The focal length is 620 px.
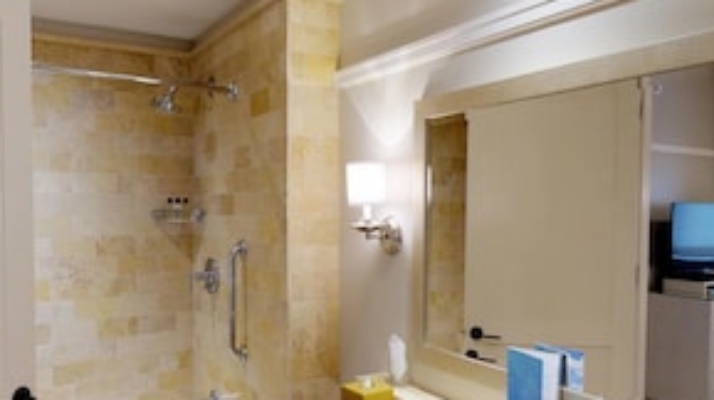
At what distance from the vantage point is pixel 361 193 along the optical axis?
93.1 inches

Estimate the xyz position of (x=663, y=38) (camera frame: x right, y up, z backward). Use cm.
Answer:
(71, 37, -143)

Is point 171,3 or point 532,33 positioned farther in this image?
point 171,3

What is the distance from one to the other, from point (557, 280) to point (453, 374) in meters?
0.55

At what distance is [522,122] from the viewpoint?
1.82 meters

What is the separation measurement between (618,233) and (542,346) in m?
0.40

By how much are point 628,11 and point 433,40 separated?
71cm

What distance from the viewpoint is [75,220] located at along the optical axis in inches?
138

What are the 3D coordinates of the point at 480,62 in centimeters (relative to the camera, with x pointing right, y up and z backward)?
(39, 43, -194)

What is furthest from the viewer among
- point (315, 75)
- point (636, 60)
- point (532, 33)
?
point (315, 75)

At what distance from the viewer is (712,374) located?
4.38 feet

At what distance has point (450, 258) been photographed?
211 centimetres

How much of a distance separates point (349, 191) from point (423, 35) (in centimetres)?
65

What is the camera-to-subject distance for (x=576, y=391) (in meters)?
1.62

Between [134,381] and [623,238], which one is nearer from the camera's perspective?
[623,238]

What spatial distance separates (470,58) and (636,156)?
0.67 meters

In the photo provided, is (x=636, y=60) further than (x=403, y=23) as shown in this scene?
No

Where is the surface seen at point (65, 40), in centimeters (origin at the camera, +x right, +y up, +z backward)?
(-160, 87, -345)

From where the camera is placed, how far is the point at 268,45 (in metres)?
2.78

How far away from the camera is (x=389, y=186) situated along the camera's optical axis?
238 cm

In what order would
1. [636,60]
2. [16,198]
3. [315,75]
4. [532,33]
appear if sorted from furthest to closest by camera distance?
[315,75] > [16,198] > [532,33] > [636,60]

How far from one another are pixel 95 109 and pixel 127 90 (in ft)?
0.70

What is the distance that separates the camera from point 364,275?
2540mm
